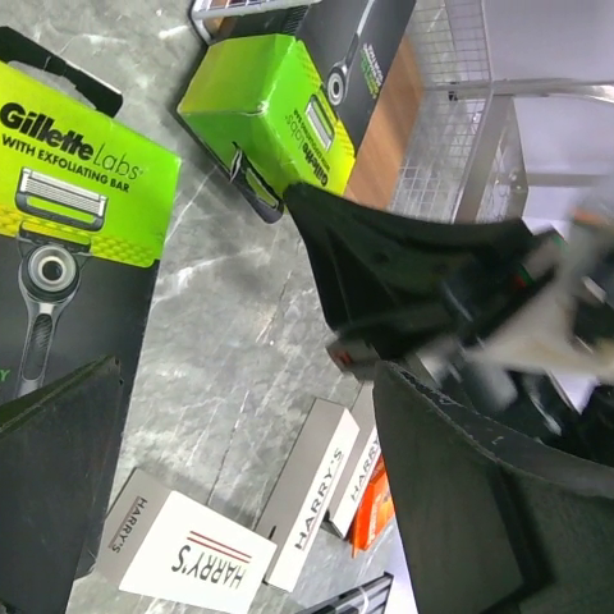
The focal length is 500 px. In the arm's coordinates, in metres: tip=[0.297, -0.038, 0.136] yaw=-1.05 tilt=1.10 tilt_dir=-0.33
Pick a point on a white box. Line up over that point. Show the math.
White box: at (299, 499)
Where the gripper would land: (90, 328)
Error right in the image: about 0.220 m
Error up in the image: about -0.214 m
Image right, in the arm's axes = (cos(yaw), sin(yaw)) = (cos(-1.05), sin(-1.05)) = (0.498, -0.867)
Image up, in the arm's axes = (-sin(yaw), cos(yaw)) = (0.867, 0.498)
Move = error right * image right + error up * image up = 0.220 * (0.498, -0.867) + (-0.214) * (0.867, 0.498) = (-0.076, -0.297) m
Goal = tip + move = (0.297, -0.038) + (-0.076, -0.297) = (0.221, -0.335) m
Distance to move = sqrt((-0.076)^2 + (-0.297)^2) = 0.307 m
Lined up before moving (within 0.02 m)? 0.307 >= 0.02, so no
